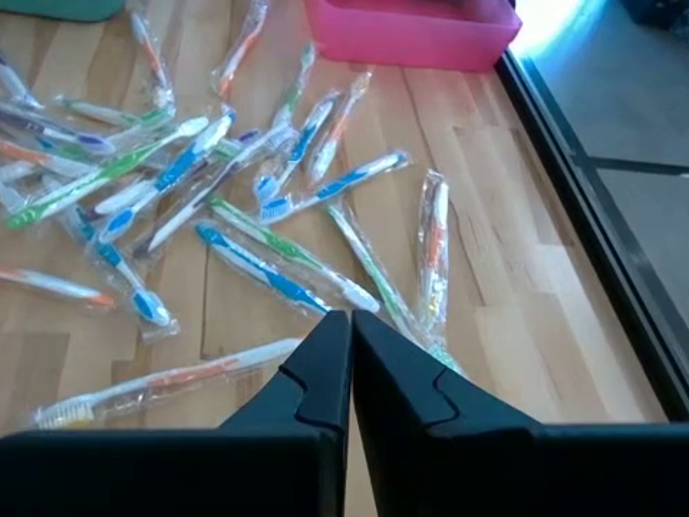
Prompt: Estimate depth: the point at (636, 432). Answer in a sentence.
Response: It's roughly 0.037 m from the lens.

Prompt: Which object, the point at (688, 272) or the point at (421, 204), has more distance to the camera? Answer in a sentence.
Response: It would be the point at (688, 272).

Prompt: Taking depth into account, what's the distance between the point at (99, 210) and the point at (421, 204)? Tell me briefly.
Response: About 0.281 m.

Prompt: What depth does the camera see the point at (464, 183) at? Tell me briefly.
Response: 0.484 m.

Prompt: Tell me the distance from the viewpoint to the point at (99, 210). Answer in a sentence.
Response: That's 0.341 m.

